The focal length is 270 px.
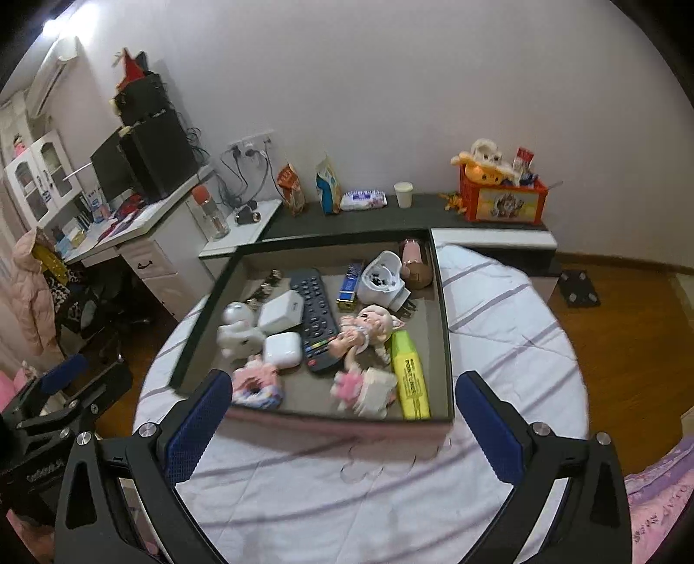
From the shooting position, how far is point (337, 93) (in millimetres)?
819

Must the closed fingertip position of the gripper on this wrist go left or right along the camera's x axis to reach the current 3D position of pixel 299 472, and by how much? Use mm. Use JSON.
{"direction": "left", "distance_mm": 40}

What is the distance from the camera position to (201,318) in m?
0.298

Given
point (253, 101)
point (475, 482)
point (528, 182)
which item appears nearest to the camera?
point (475, 482)

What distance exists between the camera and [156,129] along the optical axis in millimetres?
754

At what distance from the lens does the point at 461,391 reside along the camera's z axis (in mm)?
103

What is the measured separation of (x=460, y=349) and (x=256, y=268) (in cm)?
30.5

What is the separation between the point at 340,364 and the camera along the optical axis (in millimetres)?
270

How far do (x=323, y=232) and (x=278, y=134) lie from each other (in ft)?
1.632

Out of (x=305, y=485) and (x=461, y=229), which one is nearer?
(x=305, y=485)

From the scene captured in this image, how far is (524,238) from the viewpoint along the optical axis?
2.557 feet

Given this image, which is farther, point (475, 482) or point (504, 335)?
point (504, 335)

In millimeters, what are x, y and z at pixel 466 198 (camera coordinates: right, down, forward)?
(476, -381, 898)

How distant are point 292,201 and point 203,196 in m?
0.392

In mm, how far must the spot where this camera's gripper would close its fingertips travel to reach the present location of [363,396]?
102

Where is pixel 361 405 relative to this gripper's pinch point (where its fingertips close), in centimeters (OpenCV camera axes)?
(1.5, 5.6, 8.8)

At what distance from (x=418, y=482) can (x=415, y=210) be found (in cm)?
98.6

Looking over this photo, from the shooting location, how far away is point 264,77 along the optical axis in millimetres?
778

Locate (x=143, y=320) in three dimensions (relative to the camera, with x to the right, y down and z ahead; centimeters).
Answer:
(-134.3, 15.9, 144.7)

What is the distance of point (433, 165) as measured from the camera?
3.224 ft

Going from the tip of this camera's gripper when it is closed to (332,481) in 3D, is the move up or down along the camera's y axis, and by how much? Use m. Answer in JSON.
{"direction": "down", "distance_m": 0.128}

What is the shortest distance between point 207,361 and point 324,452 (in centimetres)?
18.2

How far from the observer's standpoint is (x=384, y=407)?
22.3cm

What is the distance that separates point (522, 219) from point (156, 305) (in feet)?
7.197

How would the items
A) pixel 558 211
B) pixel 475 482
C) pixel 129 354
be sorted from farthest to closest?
pixel 129 354 → pixel 558 211 → pixel 475 482

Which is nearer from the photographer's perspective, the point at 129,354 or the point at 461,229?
the point at 461,229

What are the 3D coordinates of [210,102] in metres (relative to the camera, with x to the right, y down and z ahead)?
(-0.596, -0.884, 0.864)
